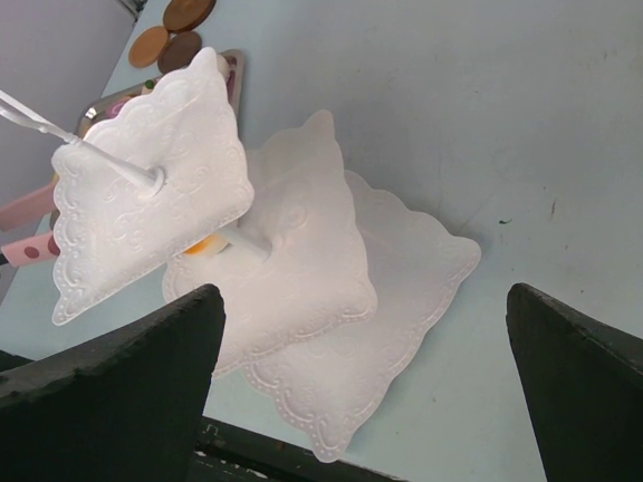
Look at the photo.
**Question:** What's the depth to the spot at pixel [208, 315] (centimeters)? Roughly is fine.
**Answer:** 14

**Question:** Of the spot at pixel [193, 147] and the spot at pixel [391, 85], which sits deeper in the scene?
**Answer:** spot at pixel [391, 85]

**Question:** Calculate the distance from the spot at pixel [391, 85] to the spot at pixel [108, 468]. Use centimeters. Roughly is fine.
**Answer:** 57

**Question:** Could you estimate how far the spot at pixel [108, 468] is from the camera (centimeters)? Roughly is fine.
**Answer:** 9

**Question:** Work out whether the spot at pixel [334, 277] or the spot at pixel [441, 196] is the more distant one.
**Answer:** spot at pixel [441, 196]

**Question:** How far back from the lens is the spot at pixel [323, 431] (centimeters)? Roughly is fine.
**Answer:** 46

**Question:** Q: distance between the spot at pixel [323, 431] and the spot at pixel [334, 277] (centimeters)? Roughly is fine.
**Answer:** 18

